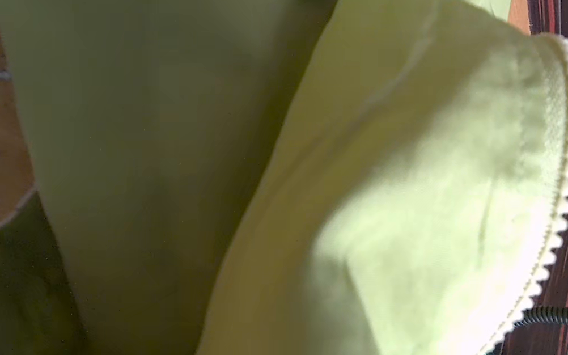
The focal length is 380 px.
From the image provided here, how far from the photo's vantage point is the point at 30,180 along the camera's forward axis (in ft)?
0.45

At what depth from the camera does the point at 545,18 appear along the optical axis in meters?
0.58

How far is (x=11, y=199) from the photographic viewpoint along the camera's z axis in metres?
0.13

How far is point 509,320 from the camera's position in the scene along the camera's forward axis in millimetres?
83
